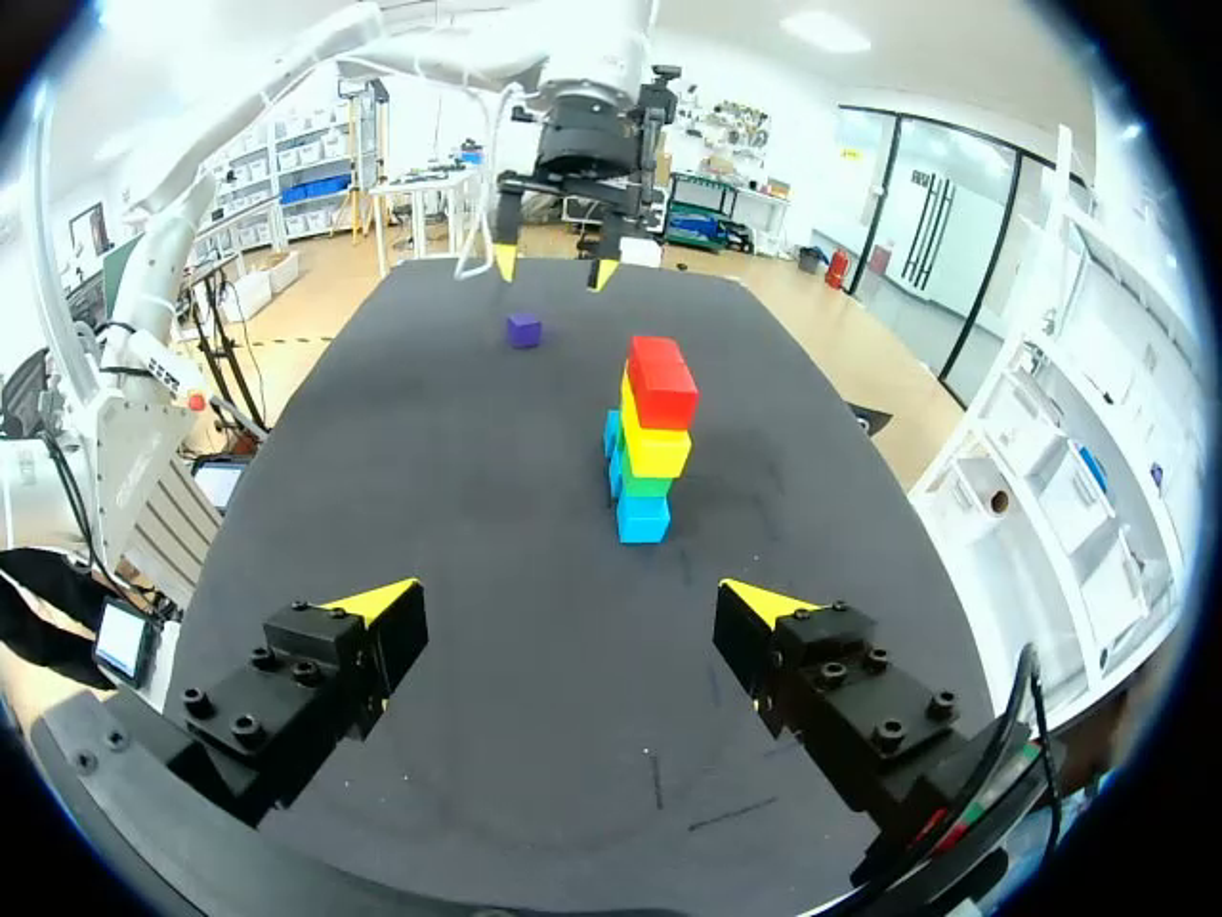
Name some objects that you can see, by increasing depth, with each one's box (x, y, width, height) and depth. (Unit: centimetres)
yellow block: [321, 579, 97, 46]; 8.0 cm
yellow block: [720, 579, 107, 50]; 8.2 cm
red block: [628, 355, 71, 75]; 22.4 cm
yellow block: [621, 373, 70, 107]; 24.0 cm
red block: [628, 336, 56, 29]; 25.7 cm
green block: [622, 449, 50, 50]; 26.5 cm
blue block: [617, 495, 53, 49]; 27.0 cm
blue block: [603, 409, 18, 51]; 33.1 cm
purple cube: [506, 313, 36, 37]; 44.5 cm
white table: [369, 168, 112, 109]; 180.7 cm
red fire extinguisher: [825, 248, 25, 42]; 362.6 cm

